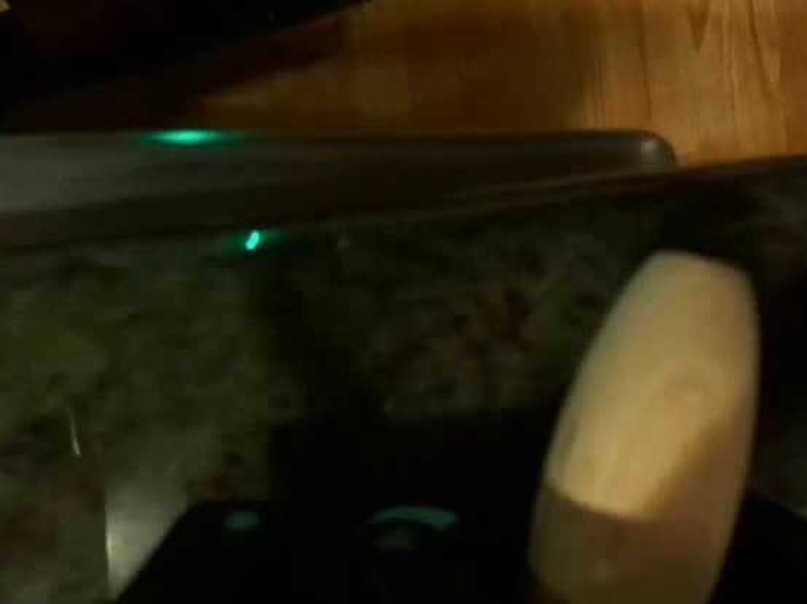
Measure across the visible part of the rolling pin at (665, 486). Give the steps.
Actual size ≈ 2.5 cm
Endpoints: (548, 454), (739, 507)
Apparent size = √((739 - 548)² + (507 - 454)²) = 198 px
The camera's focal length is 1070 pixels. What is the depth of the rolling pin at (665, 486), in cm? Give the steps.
Depth = focal length × actual size / apparent size = 1070 × 2.5 / 198 = 13.5 cm
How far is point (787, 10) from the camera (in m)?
1.173
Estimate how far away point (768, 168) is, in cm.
17.3
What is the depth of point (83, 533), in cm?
15.2
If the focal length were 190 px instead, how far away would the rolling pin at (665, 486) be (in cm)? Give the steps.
Depth = focal length × actual size / apparent size = 190 × 2.5 / 198 = 2.4 cm
